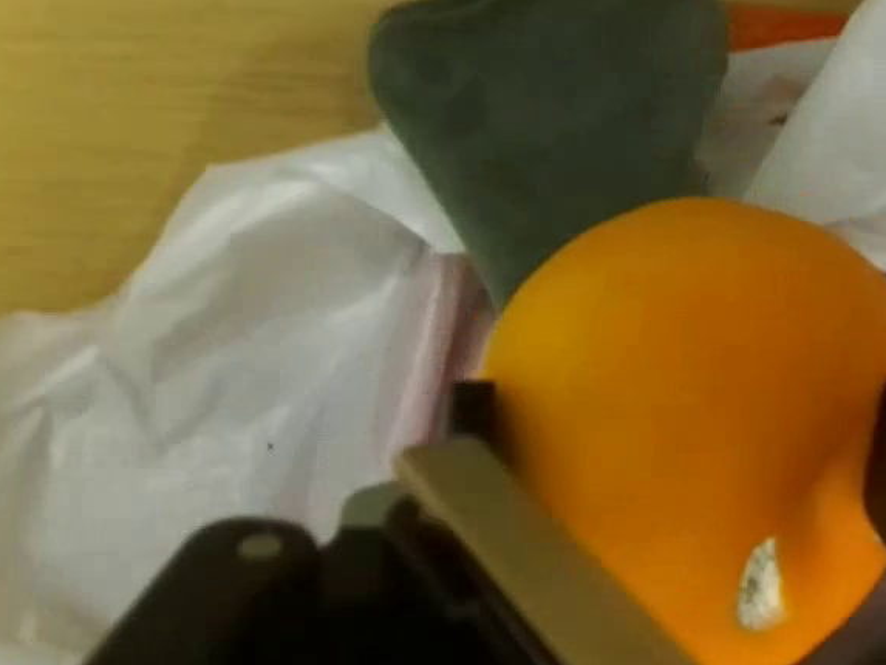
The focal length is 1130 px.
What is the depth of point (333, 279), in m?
0.28
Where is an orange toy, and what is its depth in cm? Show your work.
Pixel: (707, 334)
Edges: (569, 244), (885, 564)
Apparent size = sqrt((885 - 569)^2 + (564 - 244)^2) = 450 px
Actual size ≈ 6.3 cm
Depth = focal length * actual size / apparent size = 1130 * 6.3 / 450 = 15.8 cm
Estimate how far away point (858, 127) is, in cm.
20.5
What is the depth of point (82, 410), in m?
0.29
